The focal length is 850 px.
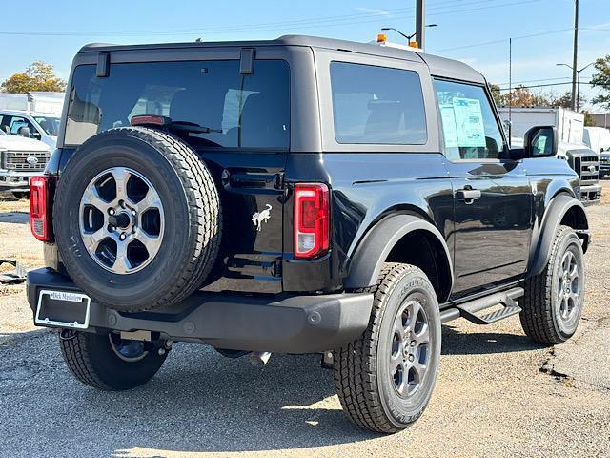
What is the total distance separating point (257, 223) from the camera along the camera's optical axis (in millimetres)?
3951

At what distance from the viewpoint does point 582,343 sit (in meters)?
6.31

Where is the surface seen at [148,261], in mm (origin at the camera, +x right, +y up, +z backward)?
(-703, -147, -3797)

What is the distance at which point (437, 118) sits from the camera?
501 cm

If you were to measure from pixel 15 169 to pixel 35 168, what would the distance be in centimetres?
43

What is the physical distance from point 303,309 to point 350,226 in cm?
47

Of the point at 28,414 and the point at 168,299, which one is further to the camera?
the point at 28,414

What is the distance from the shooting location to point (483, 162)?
5.43m

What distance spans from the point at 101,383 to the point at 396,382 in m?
1.76

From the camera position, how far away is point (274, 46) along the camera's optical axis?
409 cm

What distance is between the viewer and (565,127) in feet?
90.5

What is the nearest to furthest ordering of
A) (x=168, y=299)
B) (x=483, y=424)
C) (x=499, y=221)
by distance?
(x=168, y=299) < (x=483, y=424) < (x=499, y=221)

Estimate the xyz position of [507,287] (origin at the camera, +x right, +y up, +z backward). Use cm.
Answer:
(139, -40, -581)

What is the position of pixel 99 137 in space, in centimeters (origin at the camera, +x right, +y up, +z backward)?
(-95, 42, -393)

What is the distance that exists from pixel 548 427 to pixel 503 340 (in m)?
2.07

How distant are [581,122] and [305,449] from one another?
29575 millimetres

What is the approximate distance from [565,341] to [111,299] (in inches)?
148

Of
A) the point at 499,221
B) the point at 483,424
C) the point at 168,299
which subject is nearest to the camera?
the point at 168,299

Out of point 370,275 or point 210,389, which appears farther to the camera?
point 210,389

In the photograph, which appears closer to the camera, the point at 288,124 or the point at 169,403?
the point at 288,124

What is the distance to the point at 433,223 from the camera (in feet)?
15.4

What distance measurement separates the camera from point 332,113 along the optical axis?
4117mm

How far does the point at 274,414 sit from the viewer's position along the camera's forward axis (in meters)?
4.70
